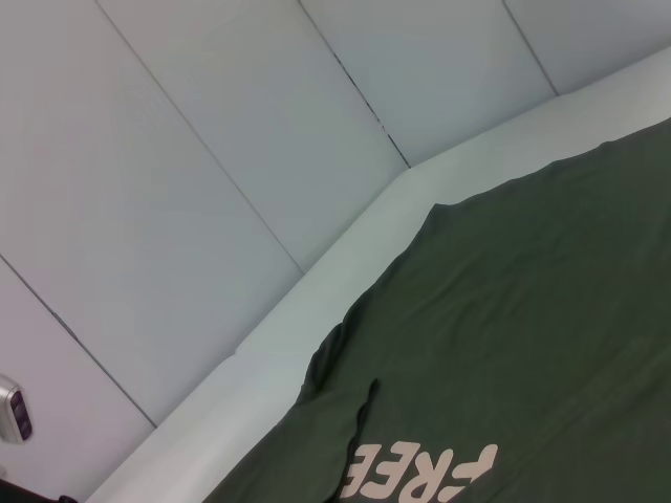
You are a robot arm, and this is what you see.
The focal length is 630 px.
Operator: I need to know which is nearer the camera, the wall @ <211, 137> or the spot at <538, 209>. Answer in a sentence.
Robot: Measured from the camera, the closer of the wall @ <211, 137> and the spot at <538, 209> is the spot at <538, 209>.
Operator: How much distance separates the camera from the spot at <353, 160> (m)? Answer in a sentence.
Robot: Seen from the camera, the spot at <353, 160> lies at a depth of 1.381 m.
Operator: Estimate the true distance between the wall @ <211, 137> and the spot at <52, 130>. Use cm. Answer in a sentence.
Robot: A straight line from the wall @ <211, 137> to the spot at <52, 130> would be 27.5 cm long.
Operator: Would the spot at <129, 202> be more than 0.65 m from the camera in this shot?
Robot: Yes.
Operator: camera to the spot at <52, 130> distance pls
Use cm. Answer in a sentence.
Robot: Seen from the camera, the spot at <52, 130> lies at a depth of 99.5 cm.
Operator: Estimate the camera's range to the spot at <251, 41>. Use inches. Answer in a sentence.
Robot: In this image, the depth of the spot at <251, 41> is roughly 49.8 in.
